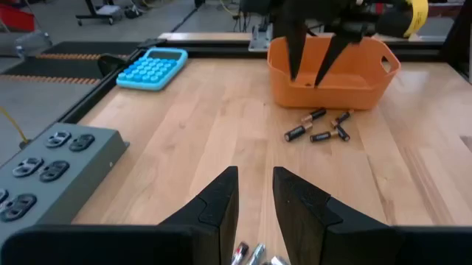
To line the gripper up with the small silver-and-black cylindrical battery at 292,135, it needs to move 7.1 cm right.
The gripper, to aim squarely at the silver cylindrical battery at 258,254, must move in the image down.
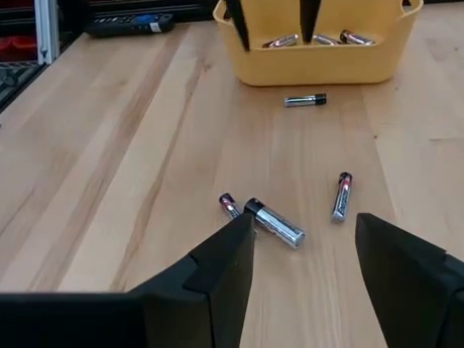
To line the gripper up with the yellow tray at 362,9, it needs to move 9.6 cm right.
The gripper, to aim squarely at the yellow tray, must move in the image up.
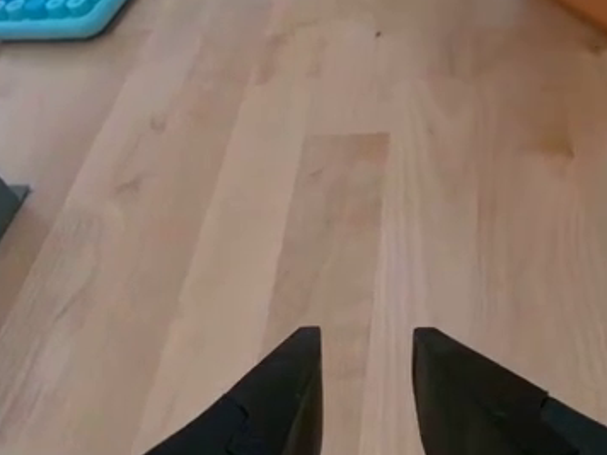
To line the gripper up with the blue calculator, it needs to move 21.1 cm left.
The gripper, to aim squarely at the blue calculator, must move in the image up.
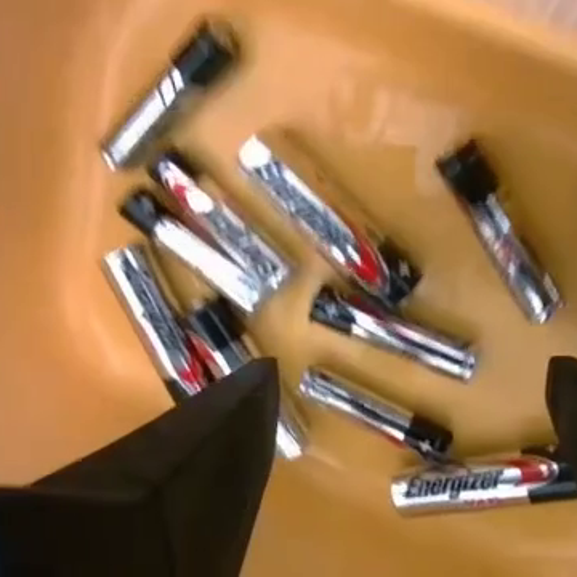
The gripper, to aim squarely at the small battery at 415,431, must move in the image down.
